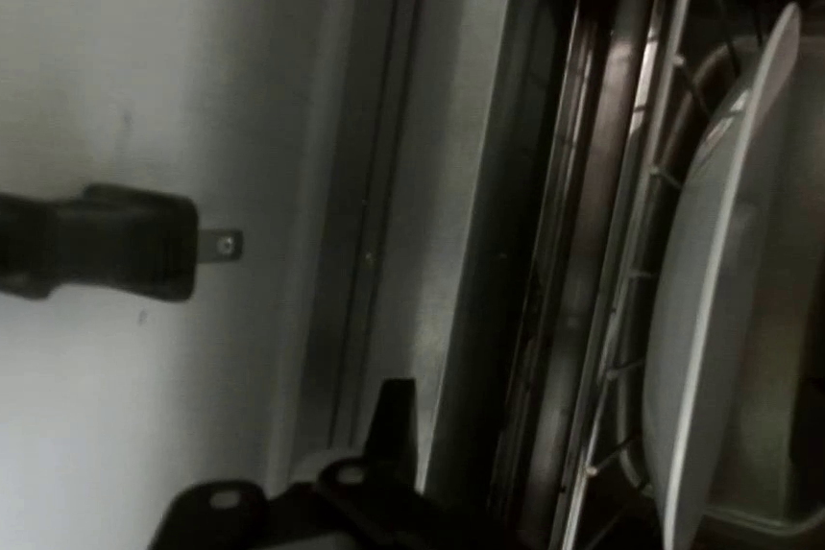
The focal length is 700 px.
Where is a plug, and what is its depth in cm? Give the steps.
Location: (95, 241)
Opposite edges: (26, 297), (28, 198)
Span in pixels = √((28 − 26)² + (297 − 198)²) = 99 px
True span ≈ 1.4 cm
Distance = focal length × true span ÷ span in pixels = 700 × 1.4 ÷ 99 = 9.9 cm
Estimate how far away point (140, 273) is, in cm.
11.6
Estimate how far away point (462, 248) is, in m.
0.19
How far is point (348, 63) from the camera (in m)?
0.18
